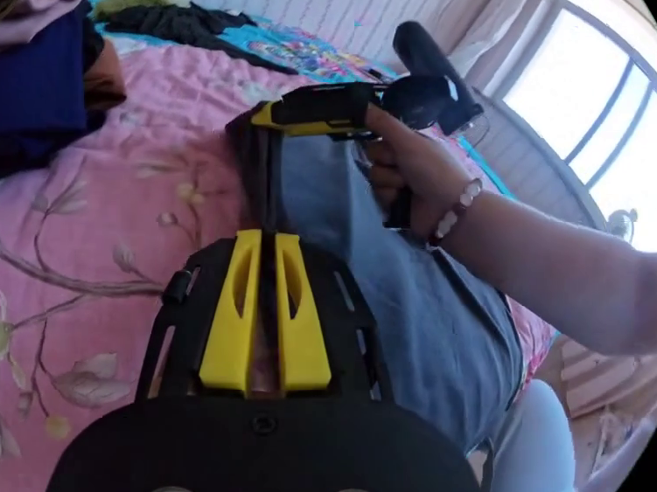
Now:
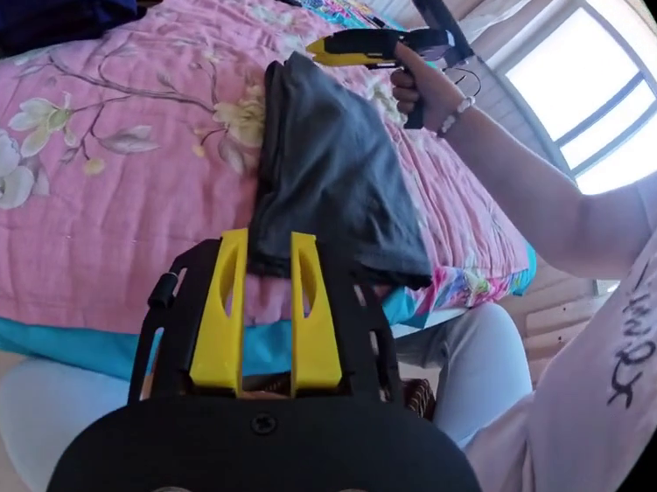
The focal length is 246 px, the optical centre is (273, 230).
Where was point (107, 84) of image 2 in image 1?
[47, 275]
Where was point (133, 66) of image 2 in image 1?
[80, 237]
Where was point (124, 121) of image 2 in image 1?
[79, 346]
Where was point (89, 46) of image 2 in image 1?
[32, 187]
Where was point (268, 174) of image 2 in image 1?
hidden
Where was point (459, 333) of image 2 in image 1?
[502, 429]
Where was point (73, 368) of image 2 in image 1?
out of view
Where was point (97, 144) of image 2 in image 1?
[52, 388]
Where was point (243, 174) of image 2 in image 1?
hidden
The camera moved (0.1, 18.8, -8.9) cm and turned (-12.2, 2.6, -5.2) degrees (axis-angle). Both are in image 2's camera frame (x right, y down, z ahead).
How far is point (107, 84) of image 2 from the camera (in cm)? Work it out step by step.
In image 1: (47, 275)
Lens distortion: too large to triangulate
Depth: about 25.9 cm
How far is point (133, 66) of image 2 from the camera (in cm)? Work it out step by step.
In image 1: (80, 237)
Lens distortion: too large to triangulate
Depth: about 28.8 cm
